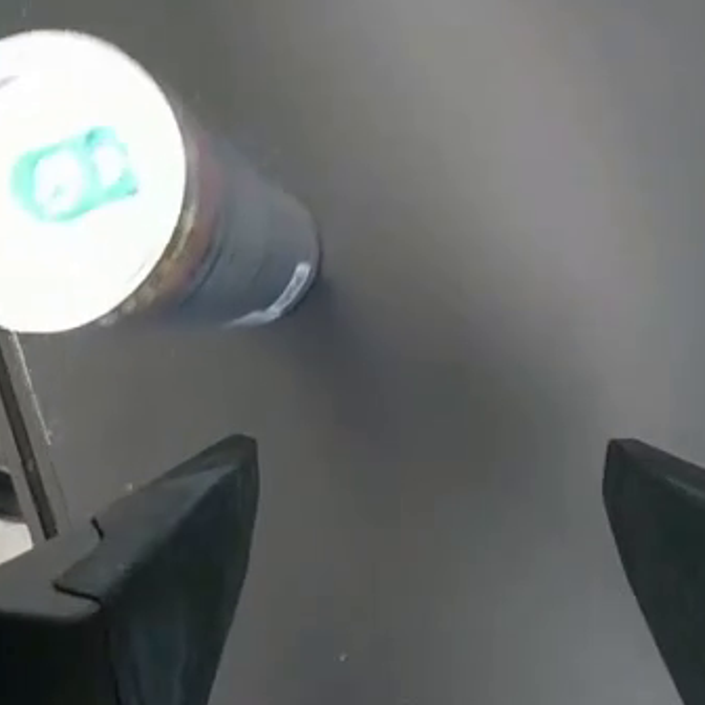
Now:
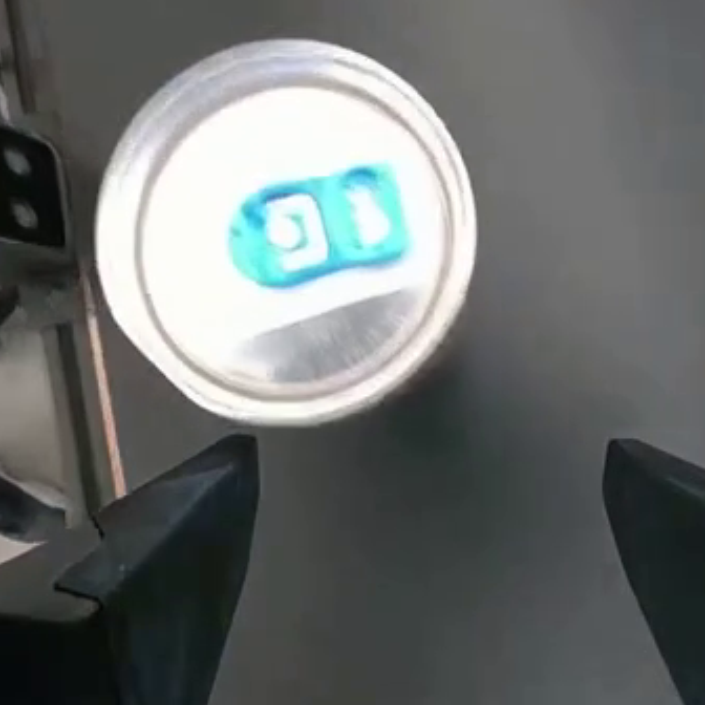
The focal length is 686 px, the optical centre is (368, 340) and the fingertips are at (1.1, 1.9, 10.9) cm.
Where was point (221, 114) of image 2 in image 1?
out of view
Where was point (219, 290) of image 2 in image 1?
[11, 234]
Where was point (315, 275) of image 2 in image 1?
[76, 213]
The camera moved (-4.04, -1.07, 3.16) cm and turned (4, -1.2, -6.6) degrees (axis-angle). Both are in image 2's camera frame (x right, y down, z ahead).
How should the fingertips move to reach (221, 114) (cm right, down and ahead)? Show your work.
Match in image 1: out of view, so can't triangulate
Depth ≈ 9.6 cm
Right of the camera = (x − centre x) × depth / focal length = (221 − 368) × 9.6 / 686 = -2.1 cm
Down from the camera = (y − centre y) × depth / focal length = (114 − 340) × 9.6 / 686 = -3.2 cm
From the fingertips = (right, down, depth) − fingertips = (-2.1, -3.2, 9.6) − (1.1, 1.9, 10.9) = (-3.2, -5.1, -1.3) cm
Between the fingers? no
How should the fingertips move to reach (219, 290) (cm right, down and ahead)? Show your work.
Match in image 1: (11, 234)
Lens distortion: small
With the camera's turn undone = (11, 234) rotated by (-4, 1.2, 6.6) degrees = (44, 245)
Disparity in x = 44 − 219 = -175 px
Pixels from centre = 44 − 368 = -324 px
Depth = (focal length × move right − pixels from centre × move ahead) / disparity = (686 × (-4.04) − (-324) × 3.16) / (-175) = (-2771.44 − (-1023.84)) / (-175) = -1747.6 / (-175) = 10.0 cm
Right of the camera = (x − centre x) × depth / focal length = (219 − 368) × 10.0 / 686 = -2.2 cm
Down from the camera = (y − centre y) × depth / focal length = (290 − 340) × 10.0 / 686 = -0.7 cm
From the fingertips = (right, down, depth) − fingertips = (-2.2, -0.7, 10.0) − (1.1, 1.9, 10.9) = (-3.3, -2.6, -0.9) cm
Between the fingers? no
